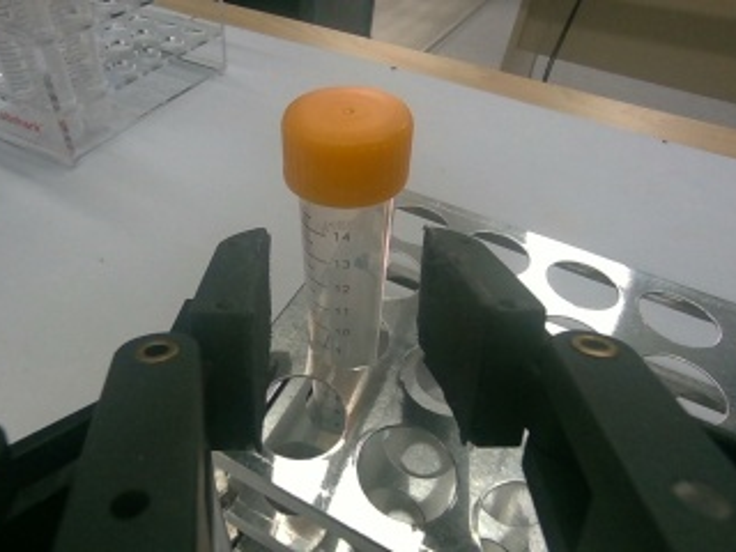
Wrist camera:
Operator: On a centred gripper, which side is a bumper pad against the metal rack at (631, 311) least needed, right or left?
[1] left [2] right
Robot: 1
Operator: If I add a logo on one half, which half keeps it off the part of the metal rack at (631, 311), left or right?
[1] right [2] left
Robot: 2
